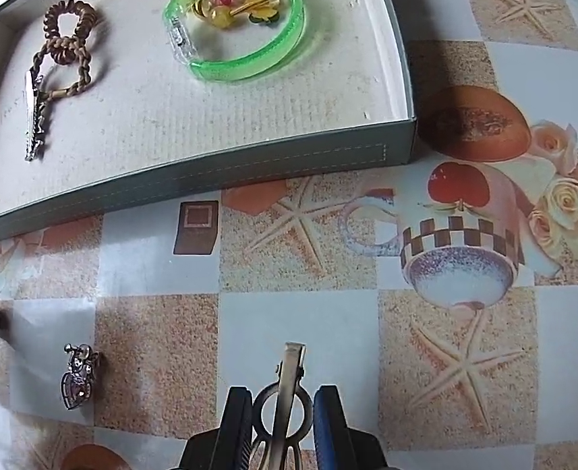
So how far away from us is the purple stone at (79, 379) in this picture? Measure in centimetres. Somewhere near 17.2 centimetres.
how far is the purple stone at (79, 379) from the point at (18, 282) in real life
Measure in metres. My estimate is 0.078 metres.
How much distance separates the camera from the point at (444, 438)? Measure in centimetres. It's 13.8 centimetres away.
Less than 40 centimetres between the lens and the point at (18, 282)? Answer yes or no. yes
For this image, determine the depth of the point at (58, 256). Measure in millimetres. I'd say 200 millimetres.
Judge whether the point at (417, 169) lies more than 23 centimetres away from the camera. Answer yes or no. no
